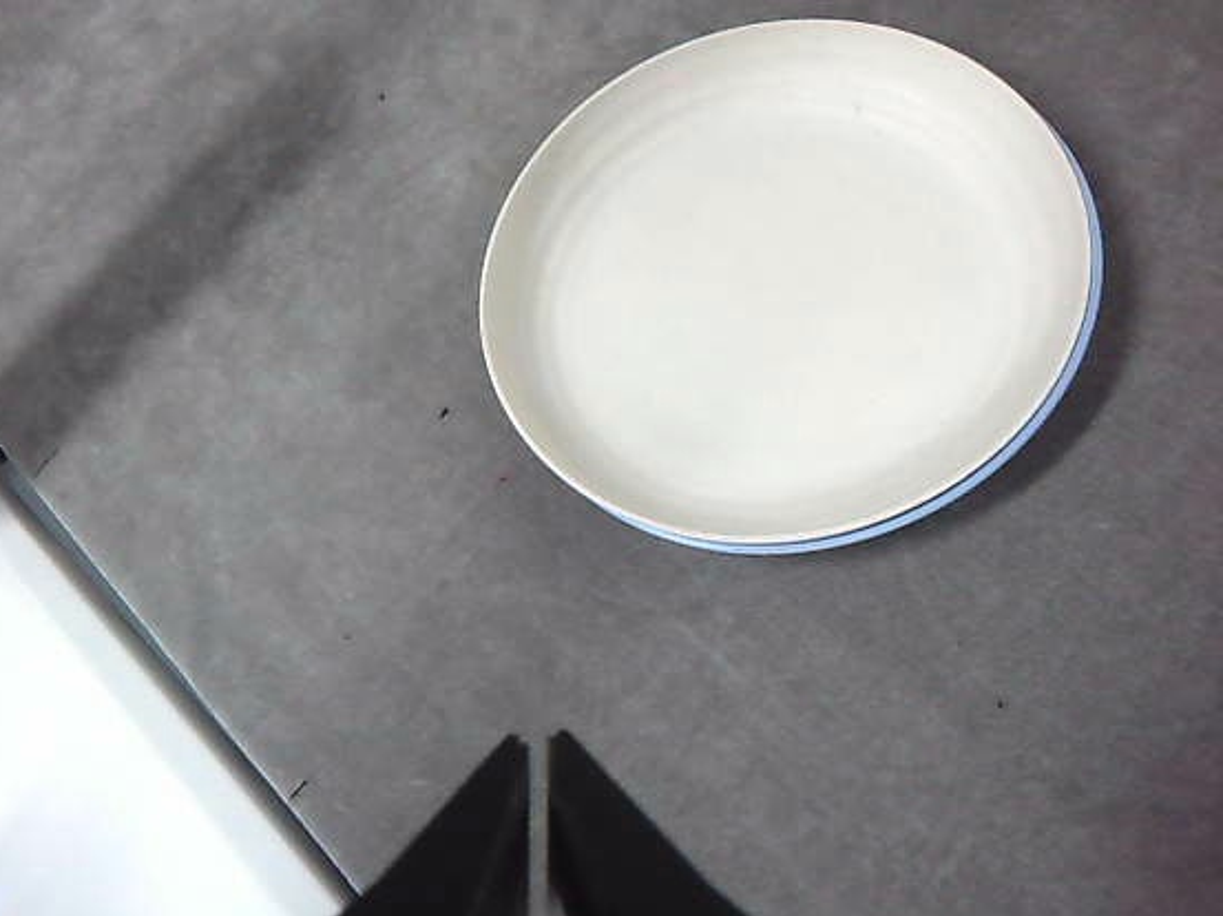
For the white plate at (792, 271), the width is 19.9 cm.
